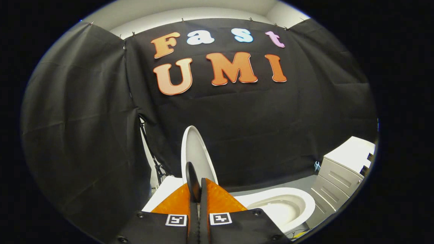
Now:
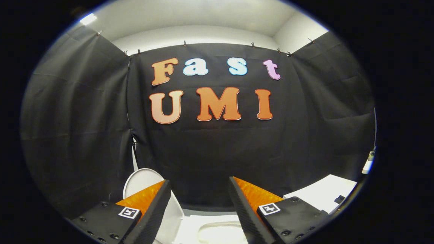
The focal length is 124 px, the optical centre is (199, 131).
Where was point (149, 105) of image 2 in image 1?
[154, 79]
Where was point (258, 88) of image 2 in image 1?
[267, 54]
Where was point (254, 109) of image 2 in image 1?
[268, 72]
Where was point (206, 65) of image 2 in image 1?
[211, 35]
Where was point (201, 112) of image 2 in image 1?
[215, 76]
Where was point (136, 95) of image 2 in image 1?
[137, 73]
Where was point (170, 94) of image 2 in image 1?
[177, 63]
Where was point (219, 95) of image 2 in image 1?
[231, 59]
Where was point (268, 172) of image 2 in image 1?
[291, 139]
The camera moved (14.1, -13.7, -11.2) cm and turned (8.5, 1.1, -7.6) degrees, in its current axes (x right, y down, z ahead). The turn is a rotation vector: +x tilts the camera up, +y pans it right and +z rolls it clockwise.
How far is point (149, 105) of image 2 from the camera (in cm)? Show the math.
Same point in image 1: (154, 79)
Lens distortion: too large to triangulate
Depth ≈ 113.0 cm
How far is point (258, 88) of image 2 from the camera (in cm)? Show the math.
Same point in image 1: (267, 54)
Lens distortion: too large to triangulate
Depth ≈ 100.3 cm
